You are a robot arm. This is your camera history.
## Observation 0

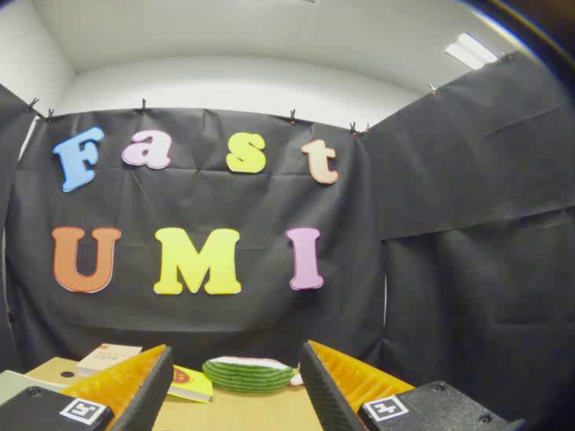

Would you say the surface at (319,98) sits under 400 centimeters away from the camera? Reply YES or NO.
YES.
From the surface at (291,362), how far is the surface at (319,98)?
About 203.3 centimeters.
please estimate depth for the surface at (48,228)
About 80.7 centimeters.
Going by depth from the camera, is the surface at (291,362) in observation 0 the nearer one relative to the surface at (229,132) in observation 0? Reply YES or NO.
YES.
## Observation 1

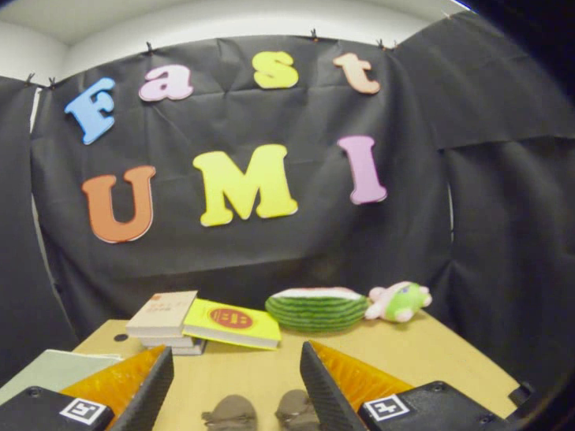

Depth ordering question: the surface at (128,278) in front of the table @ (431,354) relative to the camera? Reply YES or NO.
NO.
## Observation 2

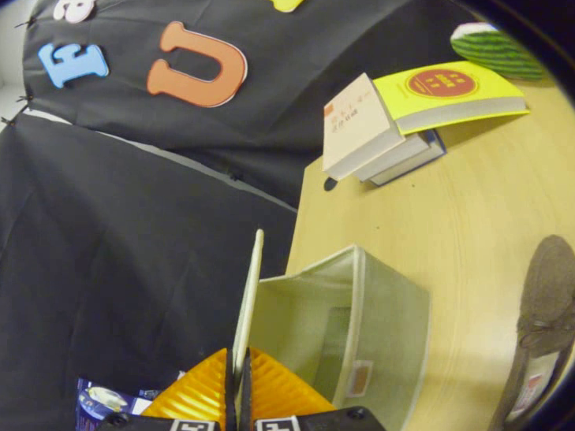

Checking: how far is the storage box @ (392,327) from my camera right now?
About 22.7 centimeters.
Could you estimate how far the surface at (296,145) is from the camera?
About 84.4 centimeters.
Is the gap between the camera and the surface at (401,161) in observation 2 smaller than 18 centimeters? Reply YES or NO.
NO.
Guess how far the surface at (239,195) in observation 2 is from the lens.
About 97.3 centimeters.
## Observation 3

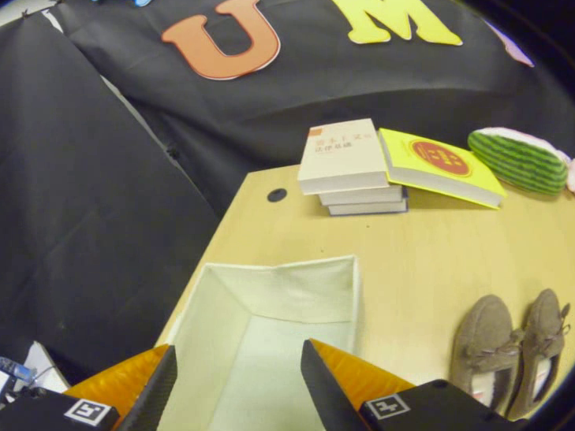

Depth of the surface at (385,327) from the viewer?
About 33.4 centimeters.
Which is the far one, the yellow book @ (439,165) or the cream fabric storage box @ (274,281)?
The yellow book.
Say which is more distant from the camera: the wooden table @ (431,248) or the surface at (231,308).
The wooden table @ (431,248).
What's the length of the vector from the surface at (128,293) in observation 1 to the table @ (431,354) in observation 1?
About 106.7 centimeters.
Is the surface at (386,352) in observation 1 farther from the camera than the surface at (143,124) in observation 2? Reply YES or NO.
NO.
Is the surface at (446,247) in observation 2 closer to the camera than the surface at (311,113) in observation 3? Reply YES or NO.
YES.
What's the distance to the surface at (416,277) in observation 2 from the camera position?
About 34.6 centimeters.
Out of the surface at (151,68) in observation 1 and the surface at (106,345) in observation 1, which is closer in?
The surface at (106,345) in observation 1.
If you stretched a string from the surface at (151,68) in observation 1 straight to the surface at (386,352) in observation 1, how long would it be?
About 154.9 centimeters.
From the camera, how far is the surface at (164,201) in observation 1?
About 91.2 centimeters.
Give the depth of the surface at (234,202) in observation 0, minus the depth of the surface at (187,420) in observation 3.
93.4 centimeters.
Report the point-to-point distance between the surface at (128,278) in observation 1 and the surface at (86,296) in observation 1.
About 26.6 centimeters.
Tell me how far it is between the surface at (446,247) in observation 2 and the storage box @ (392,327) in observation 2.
About 17.6 centimeters.
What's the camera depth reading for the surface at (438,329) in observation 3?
About 29.8 centimeters.
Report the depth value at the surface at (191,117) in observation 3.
About 77.5 centimeters.
